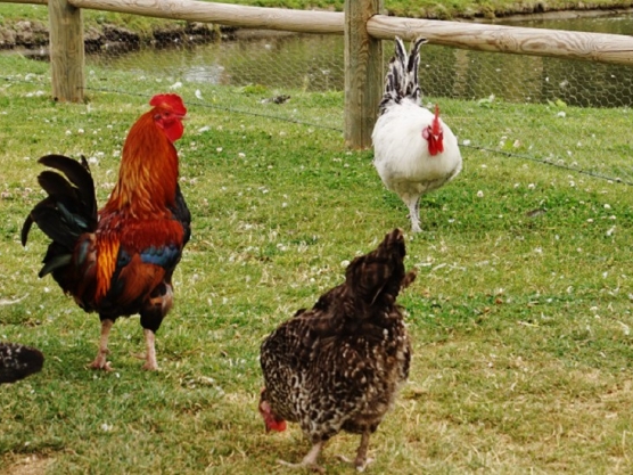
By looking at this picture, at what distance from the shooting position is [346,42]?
32.4 ft

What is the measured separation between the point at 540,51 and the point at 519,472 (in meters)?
4.75

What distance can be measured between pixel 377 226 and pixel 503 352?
244cm

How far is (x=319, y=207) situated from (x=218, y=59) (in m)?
11.1

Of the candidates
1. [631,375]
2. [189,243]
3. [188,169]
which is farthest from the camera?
[188,169]

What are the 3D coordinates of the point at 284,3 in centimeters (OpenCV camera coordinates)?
(-80, -578, 2503)

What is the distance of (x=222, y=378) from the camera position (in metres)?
5.29

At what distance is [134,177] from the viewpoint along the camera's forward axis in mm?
5281

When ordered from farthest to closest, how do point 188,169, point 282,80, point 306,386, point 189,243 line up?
point 282,80, point 188,169, point 189,243, point 306,386

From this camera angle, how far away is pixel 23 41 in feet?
67.8

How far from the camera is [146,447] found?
4560 millimetres

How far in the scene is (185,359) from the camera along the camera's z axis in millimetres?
5547

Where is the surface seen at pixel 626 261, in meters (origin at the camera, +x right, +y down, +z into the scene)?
(2.14, 0.16, 6.94)

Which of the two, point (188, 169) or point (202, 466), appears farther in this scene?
point (188, 169)

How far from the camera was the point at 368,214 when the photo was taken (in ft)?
26.7

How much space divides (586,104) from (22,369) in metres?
12.6

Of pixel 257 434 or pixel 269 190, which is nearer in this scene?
pixel 257 434

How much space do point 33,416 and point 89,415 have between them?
258 millimetres

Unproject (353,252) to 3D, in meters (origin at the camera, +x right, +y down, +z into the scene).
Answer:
(0.27, 0.11, 7.24)

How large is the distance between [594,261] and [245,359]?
278 centimetres

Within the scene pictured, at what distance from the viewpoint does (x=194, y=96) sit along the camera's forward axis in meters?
13.1

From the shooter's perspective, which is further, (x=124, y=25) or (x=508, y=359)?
(x=124, y=25)

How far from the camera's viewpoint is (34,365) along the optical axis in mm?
4038
